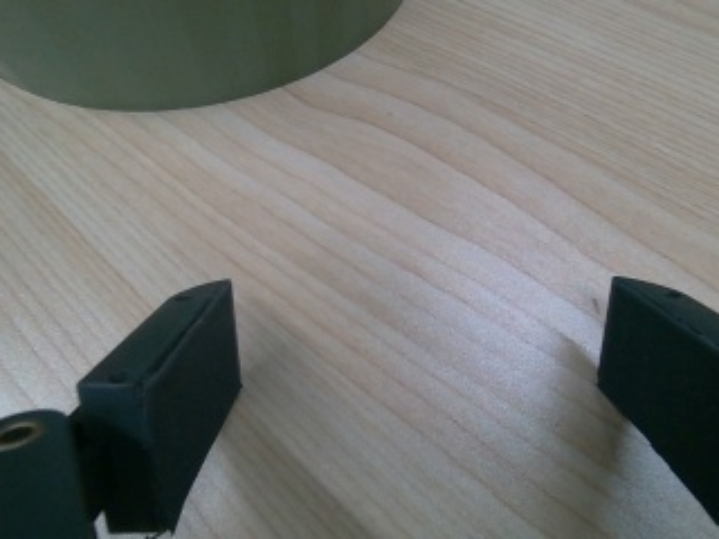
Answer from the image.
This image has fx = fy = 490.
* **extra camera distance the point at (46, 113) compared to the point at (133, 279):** 2.9 cm.
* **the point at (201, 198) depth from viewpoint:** 12.8 cm.
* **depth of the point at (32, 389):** 10.4 cm.
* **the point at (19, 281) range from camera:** 11.7 cm.
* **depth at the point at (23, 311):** 11.3 cm.
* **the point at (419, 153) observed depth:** 13.3 cm.
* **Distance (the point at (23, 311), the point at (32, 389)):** 2.0 cm.
